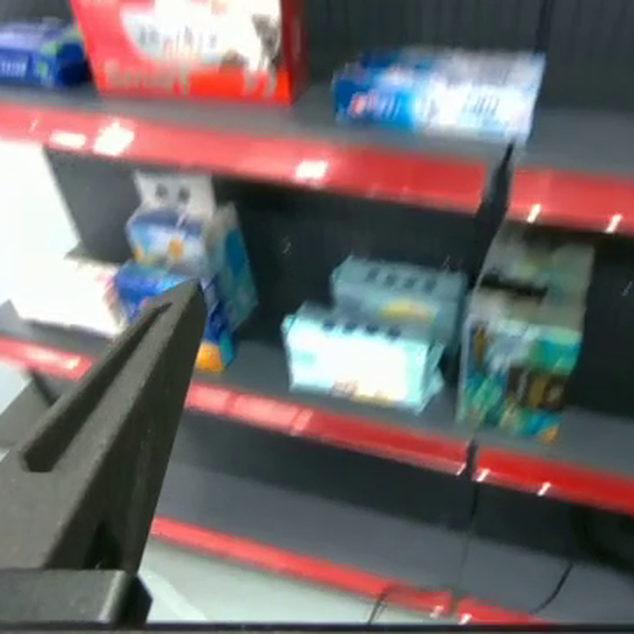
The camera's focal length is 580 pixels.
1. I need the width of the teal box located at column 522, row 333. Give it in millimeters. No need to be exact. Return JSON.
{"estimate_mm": 132}
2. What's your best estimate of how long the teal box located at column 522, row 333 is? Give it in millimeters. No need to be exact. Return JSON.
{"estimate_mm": 259}
